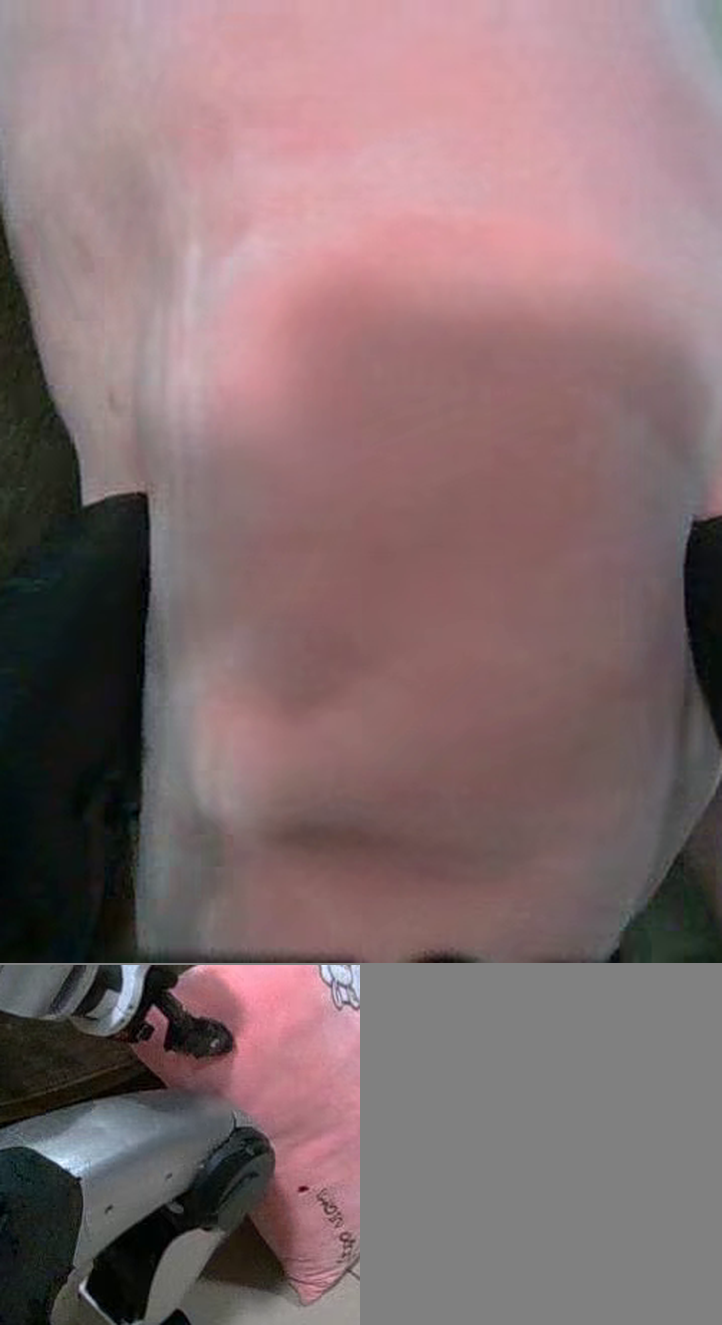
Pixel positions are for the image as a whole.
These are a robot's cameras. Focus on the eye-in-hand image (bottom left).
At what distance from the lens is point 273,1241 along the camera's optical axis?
58.8cm

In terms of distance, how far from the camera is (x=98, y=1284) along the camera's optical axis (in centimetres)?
47.8

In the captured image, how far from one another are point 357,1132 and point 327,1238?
12.0 cm

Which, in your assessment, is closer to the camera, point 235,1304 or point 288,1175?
point 288,1175

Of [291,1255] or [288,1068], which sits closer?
[288,1068]

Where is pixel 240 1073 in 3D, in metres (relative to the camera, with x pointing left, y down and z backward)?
(-0.047, -0.056, -0.452)

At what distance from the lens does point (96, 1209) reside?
1.090ft

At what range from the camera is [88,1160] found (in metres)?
0.32

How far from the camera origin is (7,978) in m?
0.30

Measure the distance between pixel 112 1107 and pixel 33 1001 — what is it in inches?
3.12

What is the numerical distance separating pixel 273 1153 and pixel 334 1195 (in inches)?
4.98

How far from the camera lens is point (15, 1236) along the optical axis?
78 millimetres

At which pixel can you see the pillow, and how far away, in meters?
(317,1067), 0.464 meters

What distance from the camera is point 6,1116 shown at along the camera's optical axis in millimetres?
527

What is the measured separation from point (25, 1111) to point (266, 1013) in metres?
0.23

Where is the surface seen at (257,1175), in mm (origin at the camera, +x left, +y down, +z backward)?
(-58, 23, -438)

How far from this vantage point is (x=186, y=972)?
0.44 metres

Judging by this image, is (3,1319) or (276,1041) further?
(276,1041)
